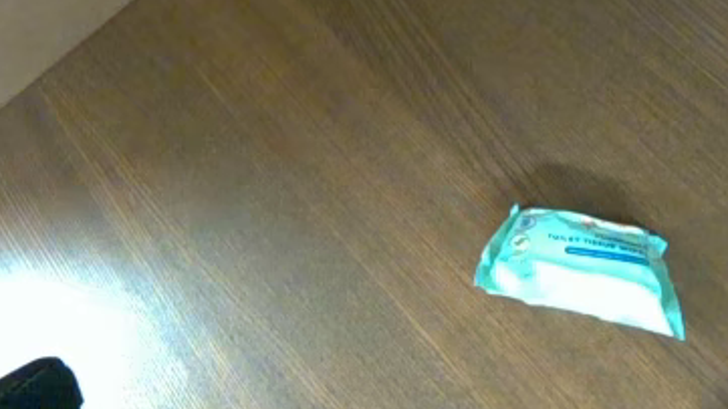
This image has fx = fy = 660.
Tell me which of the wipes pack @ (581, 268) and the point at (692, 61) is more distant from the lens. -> The more distant is the point at (692, 61).
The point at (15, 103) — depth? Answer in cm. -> About 55.0cm.
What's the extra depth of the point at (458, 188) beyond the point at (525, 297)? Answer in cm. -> My estimate is 6.7cm.
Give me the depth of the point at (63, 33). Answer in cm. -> Roughly 53.2cm from the viewpoint.
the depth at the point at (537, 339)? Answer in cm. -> 42.1cm from the camera.
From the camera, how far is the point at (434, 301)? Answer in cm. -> Close to 44.1cm.
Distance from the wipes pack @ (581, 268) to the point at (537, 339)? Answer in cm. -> Roughly 6.8cm in a straight line.
